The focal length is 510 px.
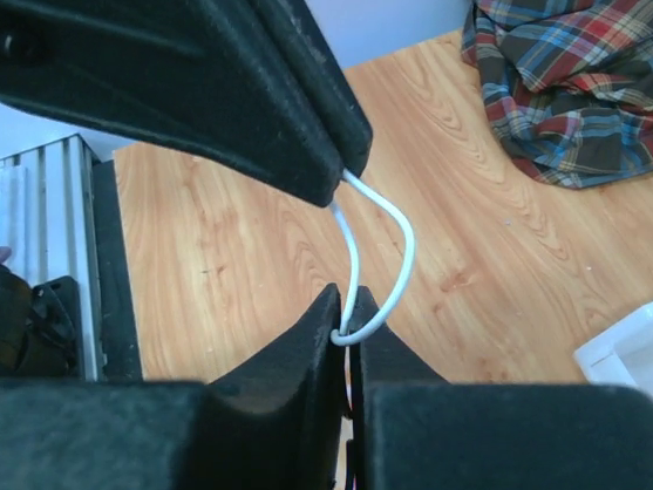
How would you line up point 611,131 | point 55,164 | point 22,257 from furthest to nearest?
point 55,164 → point 22,257 → point 611,131

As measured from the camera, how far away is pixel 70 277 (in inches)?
20.19

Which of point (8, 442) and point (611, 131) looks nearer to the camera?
point (8, 442)

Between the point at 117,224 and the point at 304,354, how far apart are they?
20.48 inches

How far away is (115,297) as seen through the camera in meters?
0.51

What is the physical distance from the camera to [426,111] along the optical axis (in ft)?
1.84

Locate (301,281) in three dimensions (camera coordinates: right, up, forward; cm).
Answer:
(-2.2, -3.4, 47.3)

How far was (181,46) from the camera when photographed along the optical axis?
9.1 cm

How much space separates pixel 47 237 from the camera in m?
0.56

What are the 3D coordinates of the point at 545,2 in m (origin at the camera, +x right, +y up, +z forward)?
(0.242, 0.268, 0.529)

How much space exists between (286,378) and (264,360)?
0.037 ft

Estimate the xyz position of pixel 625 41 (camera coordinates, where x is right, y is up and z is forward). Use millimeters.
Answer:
(306, 208, 483)

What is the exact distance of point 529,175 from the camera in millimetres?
487

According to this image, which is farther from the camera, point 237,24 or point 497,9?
point 497,9

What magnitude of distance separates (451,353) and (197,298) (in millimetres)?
238

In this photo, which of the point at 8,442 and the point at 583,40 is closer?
the point at 8,442

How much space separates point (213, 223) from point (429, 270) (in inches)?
8.88

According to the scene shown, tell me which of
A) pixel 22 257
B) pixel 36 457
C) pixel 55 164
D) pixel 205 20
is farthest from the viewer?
pixel 55 164

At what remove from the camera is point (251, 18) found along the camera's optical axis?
8.7 centimetres

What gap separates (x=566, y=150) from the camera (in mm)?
468

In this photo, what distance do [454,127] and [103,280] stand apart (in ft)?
1.31

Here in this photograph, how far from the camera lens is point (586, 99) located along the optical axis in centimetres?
49.8

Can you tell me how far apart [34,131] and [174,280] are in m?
0.29
